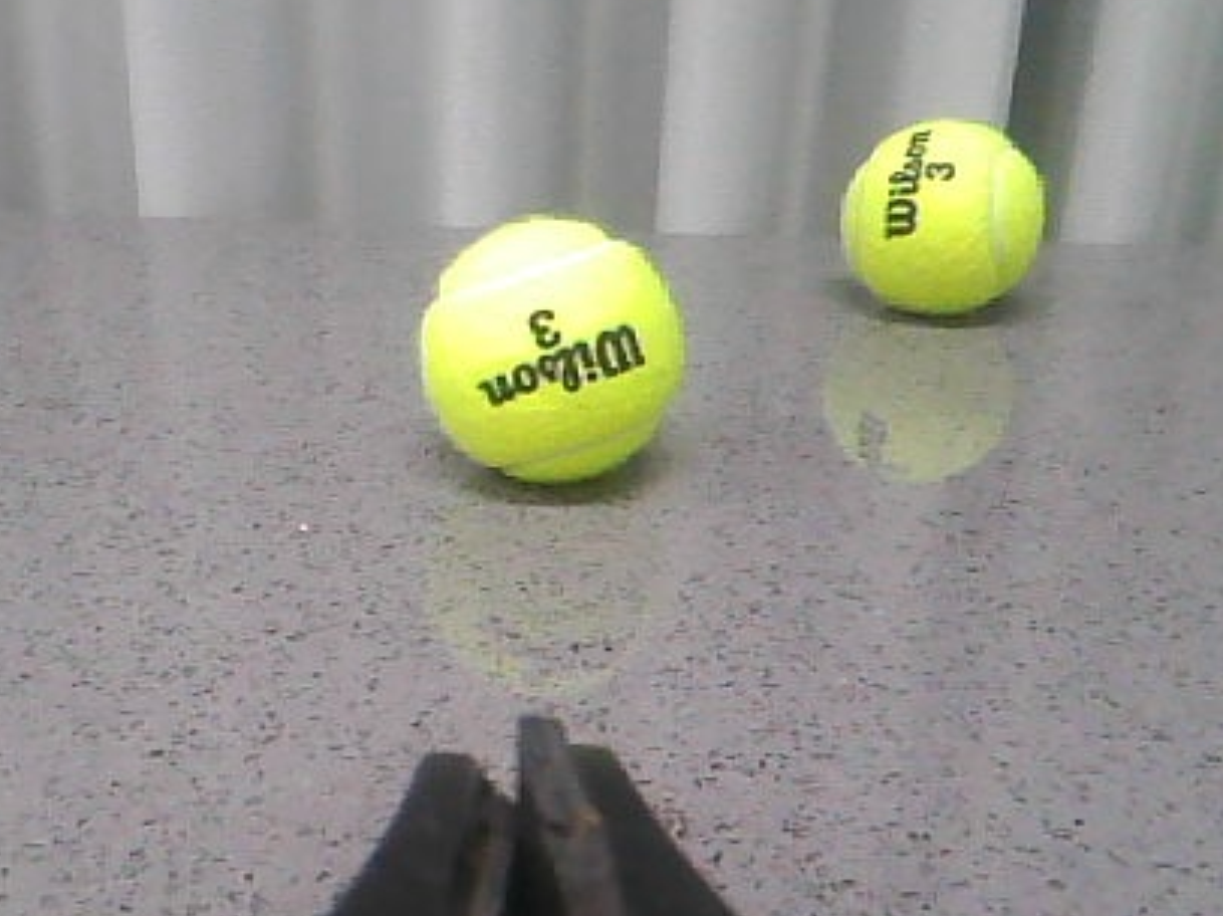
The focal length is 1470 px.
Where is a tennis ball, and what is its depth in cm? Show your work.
Position in the image: (549, 335)
Endpoints: (438, 294), (667, 409)
Size in pixels = √((667 − 438)² + (409 − 294)²) = 256 px
Real size ≈ 6.5 cm
Distance = focal length × real size / size in pixels = 1470 × 6.5 / 256 = 37.3 cm
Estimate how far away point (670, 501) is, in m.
0.384
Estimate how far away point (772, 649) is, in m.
0.314
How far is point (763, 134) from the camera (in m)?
0.642
